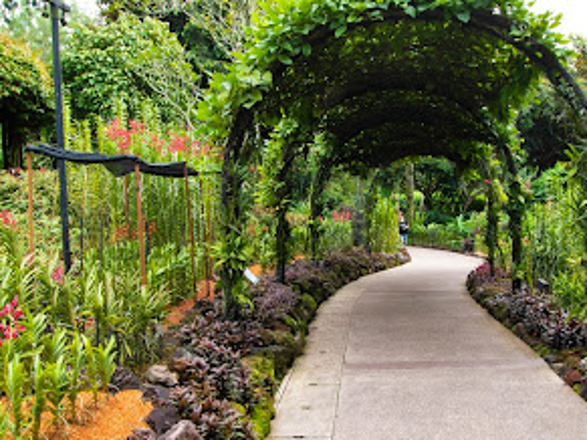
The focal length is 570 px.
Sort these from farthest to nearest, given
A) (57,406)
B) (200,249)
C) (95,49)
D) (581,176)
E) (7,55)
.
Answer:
(95,49) → (7,55) → (200,249) → (581,176) → (57,406)

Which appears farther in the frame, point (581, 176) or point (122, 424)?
point (581, 176)

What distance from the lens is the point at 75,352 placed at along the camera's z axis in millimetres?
3092

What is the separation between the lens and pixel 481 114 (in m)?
7.83

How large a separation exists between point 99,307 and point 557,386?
127 inches

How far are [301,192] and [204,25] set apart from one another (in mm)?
4097

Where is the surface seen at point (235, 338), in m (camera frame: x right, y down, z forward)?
(-0.44, 0.94, 4.68)

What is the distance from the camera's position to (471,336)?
5.75 m

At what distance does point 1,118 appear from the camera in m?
11.2

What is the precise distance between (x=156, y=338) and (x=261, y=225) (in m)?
5.17

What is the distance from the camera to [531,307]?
560 cm

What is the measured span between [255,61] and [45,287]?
98.5 inches

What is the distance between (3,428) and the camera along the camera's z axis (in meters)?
2.31

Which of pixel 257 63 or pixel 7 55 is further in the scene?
pixel 7 55

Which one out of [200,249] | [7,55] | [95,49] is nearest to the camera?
[200,249]

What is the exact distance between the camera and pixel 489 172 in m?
9.27

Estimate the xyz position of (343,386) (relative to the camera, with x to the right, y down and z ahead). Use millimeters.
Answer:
(416, 1284, 4441)

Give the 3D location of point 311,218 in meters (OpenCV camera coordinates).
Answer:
(0.36, -0.03, 9.68)

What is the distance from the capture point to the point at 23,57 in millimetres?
10828

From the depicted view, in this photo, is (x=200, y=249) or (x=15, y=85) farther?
(x=15, y=85)

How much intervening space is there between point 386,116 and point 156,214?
4740 millimetres

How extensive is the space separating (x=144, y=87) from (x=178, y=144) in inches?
270

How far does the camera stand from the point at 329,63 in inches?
253
